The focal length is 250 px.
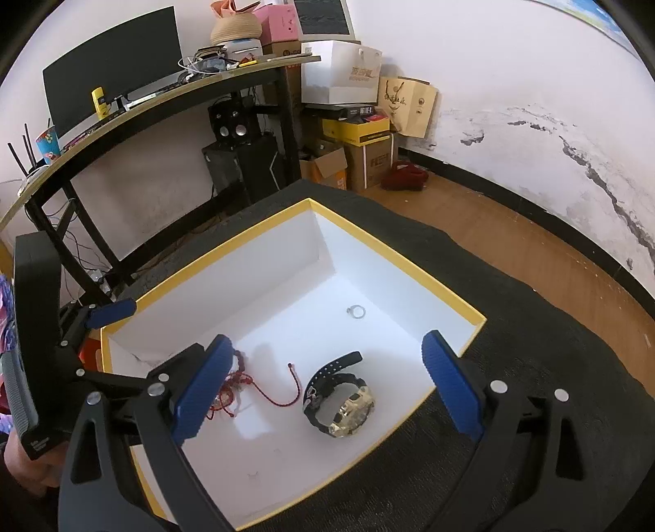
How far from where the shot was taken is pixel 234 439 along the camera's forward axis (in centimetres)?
21.0

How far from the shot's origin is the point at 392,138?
4.012 feet

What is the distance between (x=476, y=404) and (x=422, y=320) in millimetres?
184

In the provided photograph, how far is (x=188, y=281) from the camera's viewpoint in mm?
249

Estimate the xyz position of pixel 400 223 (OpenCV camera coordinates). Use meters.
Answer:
(0.126, -0.080, 0.429)

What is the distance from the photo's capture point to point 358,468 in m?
0.186

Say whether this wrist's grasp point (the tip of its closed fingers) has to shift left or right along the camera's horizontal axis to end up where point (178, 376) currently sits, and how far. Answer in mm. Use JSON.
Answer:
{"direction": "left", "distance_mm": 56}

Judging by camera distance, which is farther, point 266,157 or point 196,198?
point 196,198

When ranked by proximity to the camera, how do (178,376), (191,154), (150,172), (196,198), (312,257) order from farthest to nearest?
(196,198) → (191,154) → (150,172) → (312,257) → (178,376)

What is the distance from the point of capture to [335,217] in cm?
27.6

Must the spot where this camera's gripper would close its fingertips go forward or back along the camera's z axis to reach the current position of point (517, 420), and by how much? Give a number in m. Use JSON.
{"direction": "back", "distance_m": 0.081}

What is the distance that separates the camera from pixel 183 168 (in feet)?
3.372

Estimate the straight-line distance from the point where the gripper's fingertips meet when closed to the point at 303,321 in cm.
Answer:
18.4

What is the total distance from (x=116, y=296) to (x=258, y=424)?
1.255 metres

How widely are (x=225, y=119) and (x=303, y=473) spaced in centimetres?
110.2

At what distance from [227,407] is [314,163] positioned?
100.5 cm

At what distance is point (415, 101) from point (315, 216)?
1230mm

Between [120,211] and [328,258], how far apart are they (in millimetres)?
1181

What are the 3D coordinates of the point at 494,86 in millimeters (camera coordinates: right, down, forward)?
(830, -912, 795)

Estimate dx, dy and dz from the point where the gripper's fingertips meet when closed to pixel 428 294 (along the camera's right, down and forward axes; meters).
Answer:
(0.088, -0.013, 0.084)

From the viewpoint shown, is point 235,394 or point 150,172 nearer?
point 235,394

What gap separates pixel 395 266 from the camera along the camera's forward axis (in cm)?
23.4

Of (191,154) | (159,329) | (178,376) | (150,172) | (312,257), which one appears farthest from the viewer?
(191,154)

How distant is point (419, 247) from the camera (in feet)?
1.258

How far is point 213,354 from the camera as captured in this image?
9.2cm

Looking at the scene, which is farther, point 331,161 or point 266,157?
point 331,161

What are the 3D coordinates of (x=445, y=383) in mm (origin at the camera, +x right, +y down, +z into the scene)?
(47, 46, 86)
